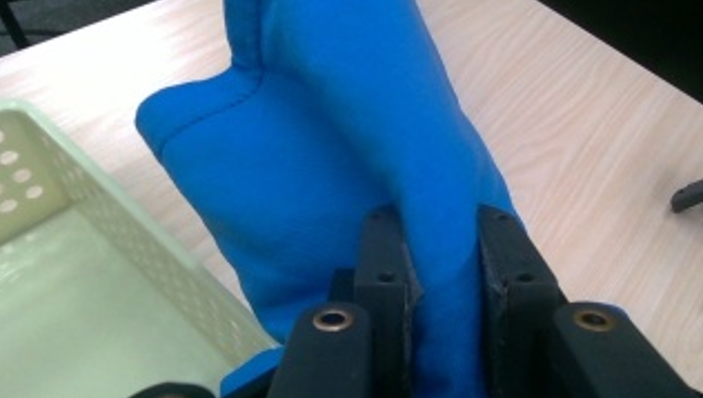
Operator: Going by depth from the camera, is the surface at (288, 261) the nearer one relative to the basket near (18, 203)? Reply YES or NO.
Robot: YES
Operator: The surface at (230, 279) is how far from the camera? In millimeters, please.
Robot: 309
Operator: Is the camera more than 100 millimeters away from the surface at (583, 274)? Reply YES or NO.
Robot: YES
Operator: Depth check: which is nearer the camera, the surface at (652, 92) or the surface at (317, 239)?
Robot: surface at (317, 239)
Operator: Judge whether the surface at (699, 207) lies more than 200 millimeters away from the camera. Reply YES or NO.
Robot: YES
